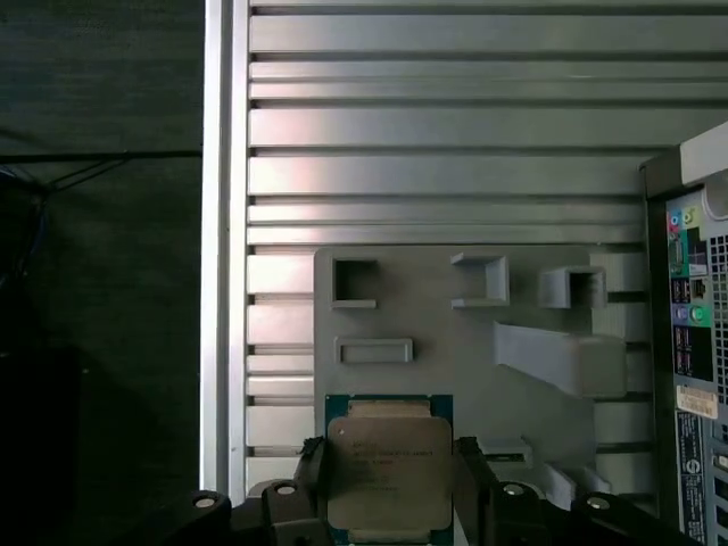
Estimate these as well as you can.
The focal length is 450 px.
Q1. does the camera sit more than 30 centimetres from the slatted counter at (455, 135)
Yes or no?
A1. yes

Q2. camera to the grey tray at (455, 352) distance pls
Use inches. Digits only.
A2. 13.8

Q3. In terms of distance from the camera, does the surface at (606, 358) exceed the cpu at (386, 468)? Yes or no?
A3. yes

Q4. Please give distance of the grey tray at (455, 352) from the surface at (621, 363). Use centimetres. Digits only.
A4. 14.8

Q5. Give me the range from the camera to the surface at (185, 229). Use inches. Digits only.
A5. 48.0

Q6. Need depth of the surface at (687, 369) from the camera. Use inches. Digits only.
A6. 12.7

